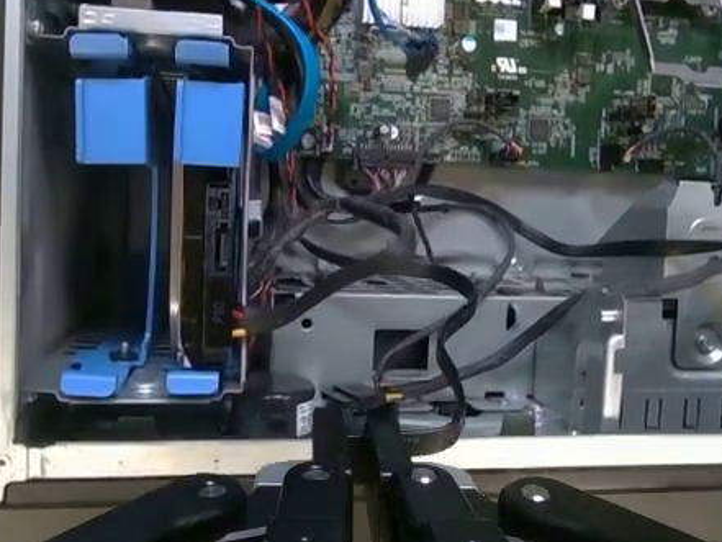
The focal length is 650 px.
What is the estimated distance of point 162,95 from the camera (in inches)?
8.10

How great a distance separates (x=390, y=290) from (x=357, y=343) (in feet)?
0.09

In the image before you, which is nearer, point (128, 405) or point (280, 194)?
point (128, 405)

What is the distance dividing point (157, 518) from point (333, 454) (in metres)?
0.04

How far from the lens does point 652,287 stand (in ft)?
0.86

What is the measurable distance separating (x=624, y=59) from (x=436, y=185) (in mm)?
133

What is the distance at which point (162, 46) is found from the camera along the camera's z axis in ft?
0.64

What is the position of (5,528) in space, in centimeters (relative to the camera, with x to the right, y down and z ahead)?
(-10.2, 7.4, 18.1)

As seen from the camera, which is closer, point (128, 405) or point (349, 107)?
point (128, 405)

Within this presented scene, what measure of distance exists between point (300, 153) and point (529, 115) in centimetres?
13.0

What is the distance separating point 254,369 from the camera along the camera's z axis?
26.6 centimetres

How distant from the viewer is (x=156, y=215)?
229 mm

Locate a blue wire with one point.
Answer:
[308,72]

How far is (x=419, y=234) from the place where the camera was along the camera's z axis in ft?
1.16

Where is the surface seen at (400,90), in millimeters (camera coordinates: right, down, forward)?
(21, -96, 345)

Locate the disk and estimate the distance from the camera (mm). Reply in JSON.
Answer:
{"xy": [212, 243], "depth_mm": 206}

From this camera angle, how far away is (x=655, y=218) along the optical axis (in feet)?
1.01

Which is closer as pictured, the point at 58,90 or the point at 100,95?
the point at 100,95

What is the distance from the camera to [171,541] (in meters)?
0.10
